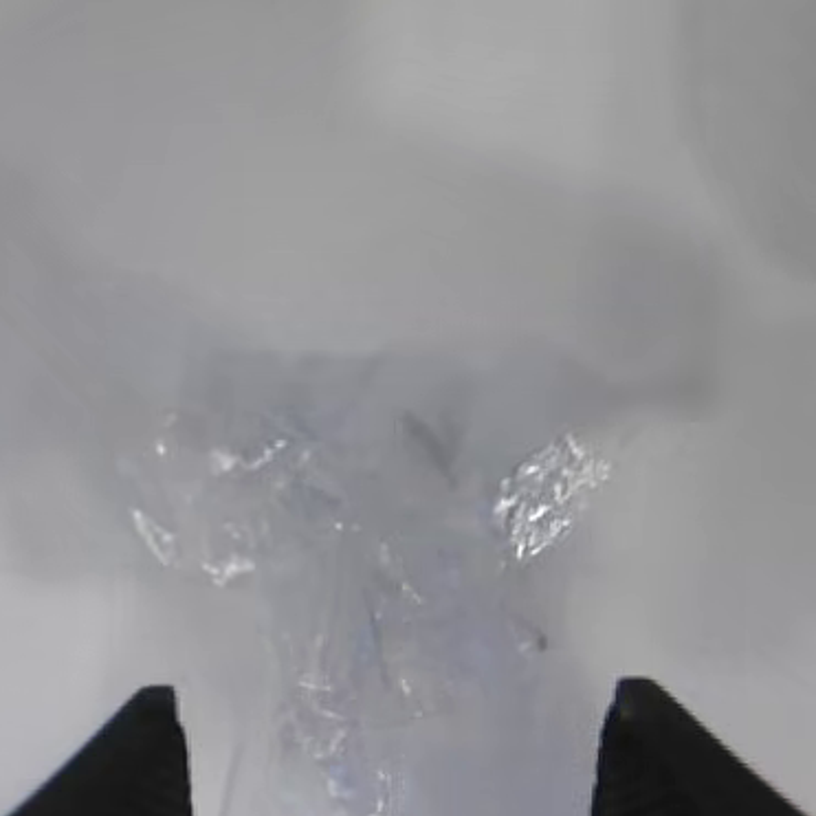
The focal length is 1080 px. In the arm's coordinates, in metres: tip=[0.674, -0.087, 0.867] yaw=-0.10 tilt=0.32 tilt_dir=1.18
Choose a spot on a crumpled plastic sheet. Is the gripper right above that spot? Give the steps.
Crumpled plastic sheet: pixel (342, 663)
Where the gripper would land: (344, 581)
Error right in the image ≈ -0.001 m
Error up in the image ≈ -0.014 m
Image right, in the arm's axes = (cos(yaw), sin(yaw)) = (cos(-0.10), sin(-0.10)) = (0.995, -0.100)
Image up, in the arm's axes = (-sin(yaw), cos(yaw)) = (0.100, 0.995)
Move = error right × image right + error up × image up = -0.001 × (0.995, -0.100) + (-0.014) × (0.100, 0.995) = (-0.002, -0.014) m
Goal = tip + move = (0.674, -0.087) + (-0.002, -0.014) = (0.672, -0.101) m
Distance to move = √((-0.002)² + (-0.014)²) = 0.014 m
Lined up (within 0.02 m)? 0.014 < 0.02, so yes
